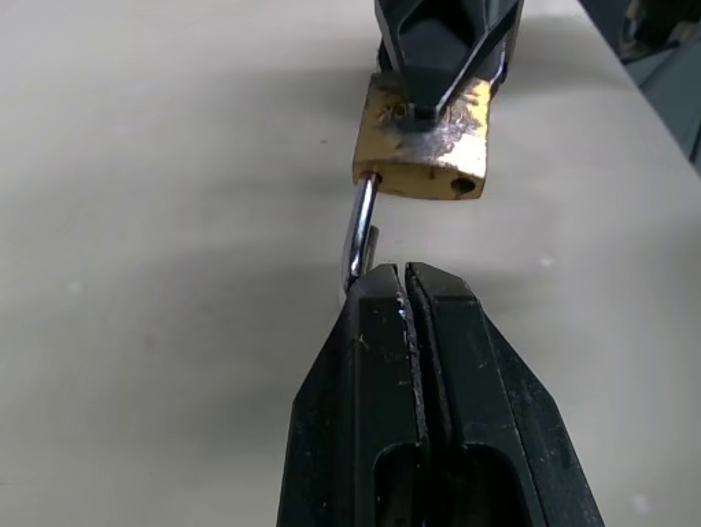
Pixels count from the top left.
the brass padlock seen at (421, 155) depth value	10 centimetres
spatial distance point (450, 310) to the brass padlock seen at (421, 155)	3 centimetres
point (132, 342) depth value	18 centimetres
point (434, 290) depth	8 centimetres
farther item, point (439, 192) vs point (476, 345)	point (439, 192)
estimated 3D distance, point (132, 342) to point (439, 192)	13 centimetres
